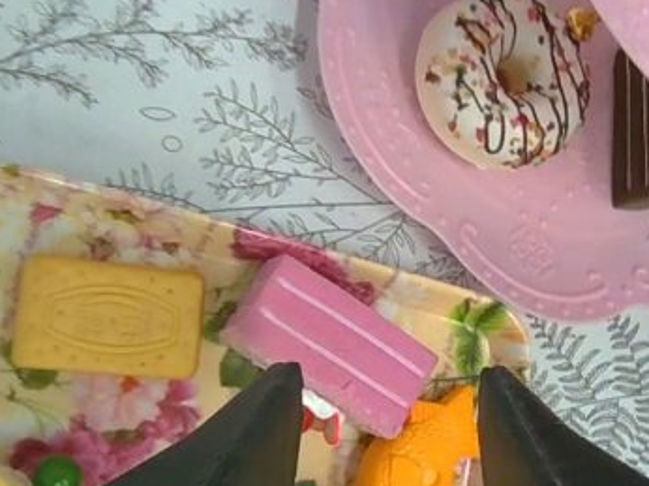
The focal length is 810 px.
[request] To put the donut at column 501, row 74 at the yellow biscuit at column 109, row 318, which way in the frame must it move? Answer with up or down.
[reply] Down
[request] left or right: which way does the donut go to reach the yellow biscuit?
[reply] Left
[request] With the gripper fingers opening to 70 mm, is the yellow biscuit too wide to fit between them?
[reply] No
